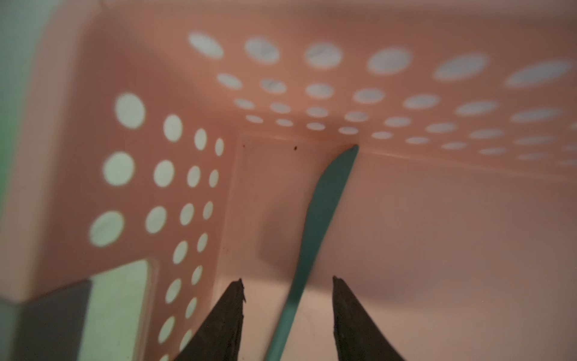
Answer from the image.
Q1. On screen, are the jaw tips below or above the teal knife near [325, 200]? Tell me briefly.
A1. The jaw tips appear below the teal knife near [325, 200] in the photo.

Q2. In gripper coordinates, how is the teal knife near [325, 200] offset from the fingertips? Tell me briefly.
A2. Approximately 2.2cm to the right, 2.9cm up and 2.7cm forward.

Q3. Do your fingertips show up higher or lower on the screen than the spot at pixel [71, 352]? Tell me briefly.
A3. The fingertips are higher in the photo.

